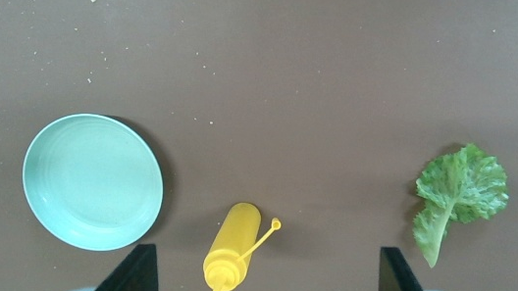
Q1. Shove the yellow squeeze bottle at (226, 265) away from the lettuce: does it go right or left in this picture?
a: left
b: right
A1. a

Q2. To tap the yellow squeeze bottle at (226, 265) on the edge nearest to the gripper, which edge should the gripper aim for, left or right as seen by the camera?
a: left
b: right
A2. b

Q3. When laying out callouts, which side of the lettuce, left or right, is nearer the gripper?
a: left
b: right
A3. a

